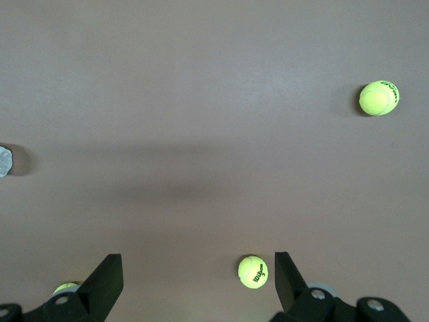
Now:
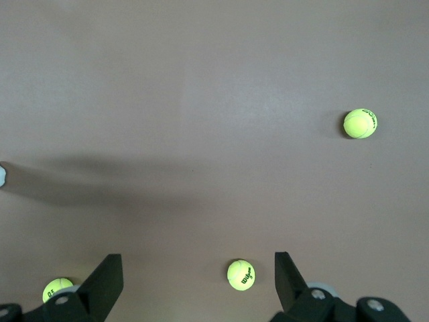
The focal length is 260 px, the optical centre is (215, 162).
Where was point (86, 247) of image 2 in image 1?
[90, 250]
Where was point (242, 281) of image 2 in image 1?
[254, 279]
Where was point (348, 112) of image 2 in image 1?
[364, 86]
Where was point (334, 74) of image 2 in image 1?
[345, 42]
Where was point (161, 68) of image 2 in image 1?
[149, 54]
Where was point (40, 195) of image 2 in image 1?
[38, 200]
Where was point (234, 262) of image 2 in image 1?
[244, 259]
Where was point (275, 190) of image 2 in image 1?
[285, 180]
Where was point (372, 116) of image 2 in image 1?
[393, 88]
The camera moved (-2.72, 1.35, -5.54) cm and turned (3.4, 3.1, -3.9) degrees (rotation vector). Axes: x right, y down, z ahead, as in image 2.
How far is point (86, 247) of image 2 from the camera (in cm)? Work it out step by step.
Same point in image 1: (90, 250)
Lens distortion: small
With the camera's turn undone = (90, 250) rotated by (-3.4, -3.1, 3.9) degrees = (63, 261)
Shift in x = 63 − 86 = -23 px
Pixels from centre = 63 − 215 = -152 px
Depth = (focal length × move right − pixels from centre × move ahead) ÷ shift = (260 × (-2.72) − (-152) × (-5.54)) ÷ (-23) = (-707.2 − 842.08) ÷ (-23) = -1549.28 ÷ (-23) = 67.4 cm
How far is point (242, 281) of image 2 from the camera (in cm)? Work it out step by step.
Same point in image 1: (254, 279)
Lens distortion: small
With the camera's turn undone = (254, 279) rotated by (-3.4, -3.1, 3.9) degrees = (232, 299)
Shift in y = 299 − 281 = 18 px
Pixels from centre = 299 − 162 = 137 px
Depth = (focal length × move down − pixels from centre × move ahead) ÷ shift = (260 × 1.35 − 137 × (-5.54)) ÷ 18 = (351 − (-758.98)) ÷ 18 = 1109.98 ÷ 18 = 61.7 cm
